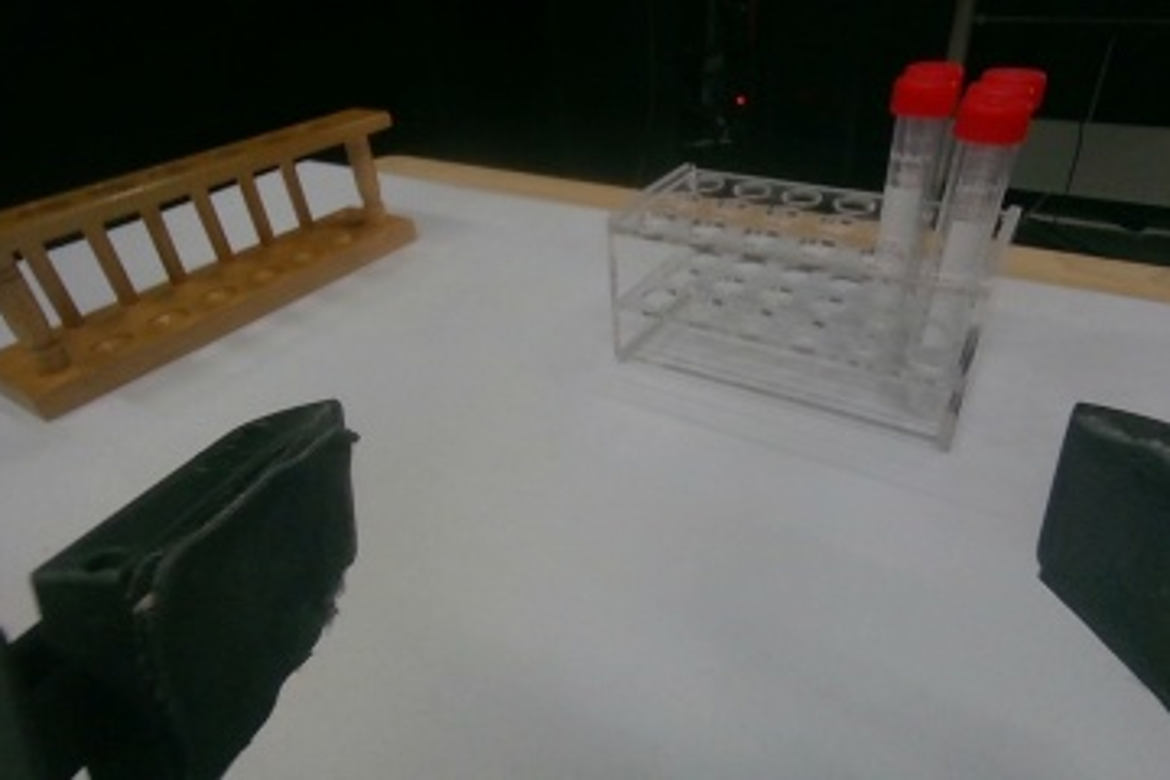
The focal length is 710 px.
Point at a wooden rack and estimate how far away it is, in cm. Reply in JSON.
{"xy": [76, 355], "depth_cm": 35.0}
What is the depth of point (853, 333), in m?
0.292
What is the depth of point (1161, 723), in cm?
18.3
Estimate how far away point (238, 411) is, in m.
0.328
